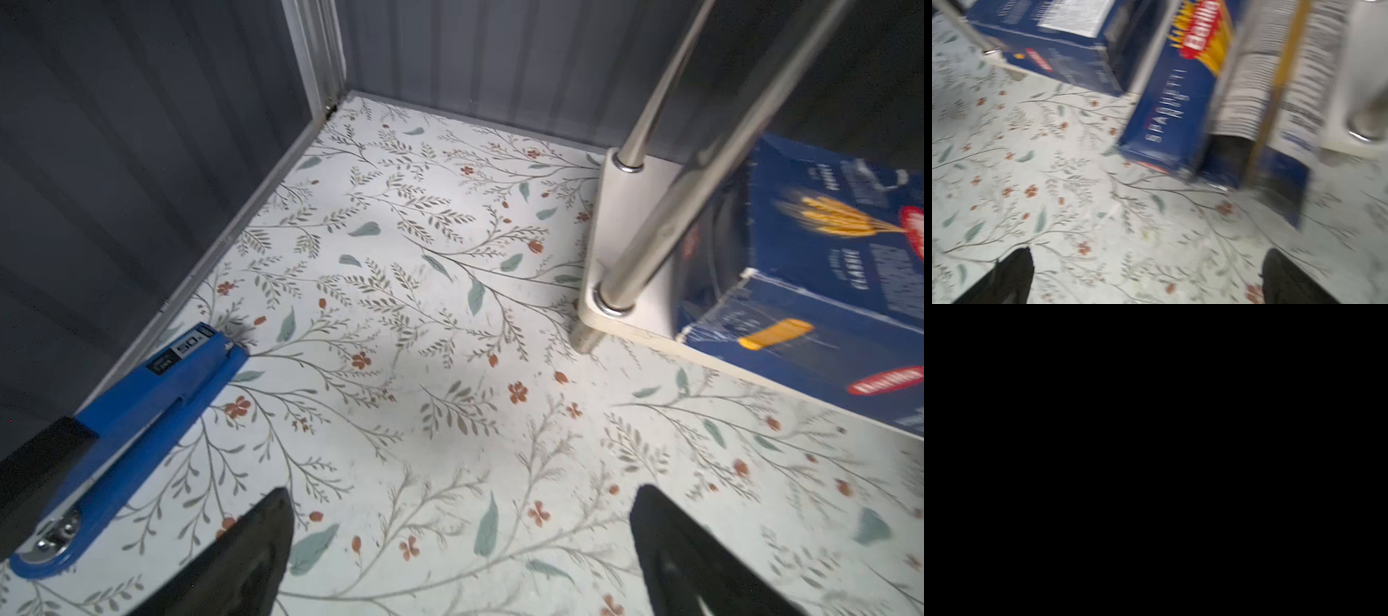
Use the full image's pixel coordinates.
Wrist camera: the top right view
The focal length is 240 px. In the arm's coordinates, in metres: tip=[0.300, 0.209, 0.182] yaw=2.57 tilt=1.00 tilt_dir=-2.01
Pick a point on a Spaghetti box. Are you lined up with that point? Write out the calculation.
Spaghetti box: pixel (1186, 68)
Where the gripper would land if it went straight down: (1178, 266)
Error right in the image: about 0.026 m
Error up in the image: about 0.144 m
Image right, in the arm's axes = (cos(yaw), sin(yaw)) = (cos(2.57), sin(2.57)) = (-0.841, 0.541)
Image up, in the arm's axes = (-sin(yaw), cos(yaw)) = (-0.541, -0.841)
Move = error right * image right + error up * image up = 0.026 * (-0.841, 0.541) + 0.144 * (-0.541, -0.841) = (-0.100, -0.107) m
Goal = tip + move = (0.300, 0.209) + (-0.100, -0.107) = (0.200, 0.102) m
Distance to move = sqrt((-0.100)^2 + (-0.107)^2) = 0.146 m
Lined up (within 0.02 m)? 0.146 >= 0.02, so no
